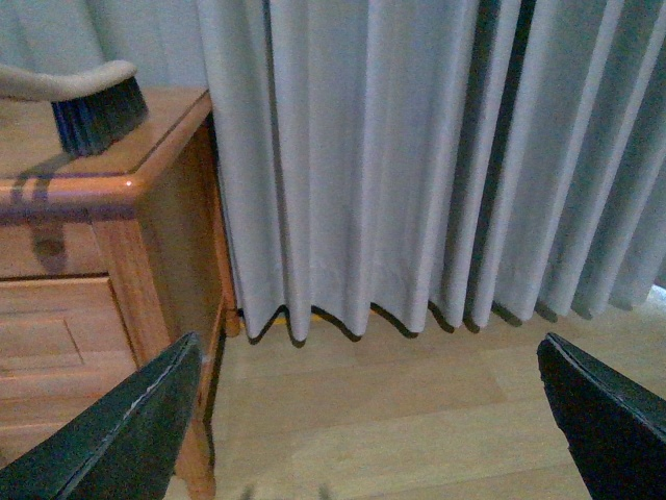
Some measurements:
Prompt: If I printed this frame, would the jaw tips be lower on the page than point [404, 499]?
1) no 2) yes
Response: 1

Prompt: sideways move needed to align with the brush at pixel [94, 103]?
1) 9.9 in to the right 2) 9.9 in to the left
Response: 2

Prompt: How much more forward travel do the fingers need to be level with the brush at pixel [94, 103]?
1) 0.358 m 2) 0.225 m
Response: 1

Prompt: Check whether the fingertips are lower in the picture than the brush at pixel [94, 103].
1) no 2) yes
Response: 2

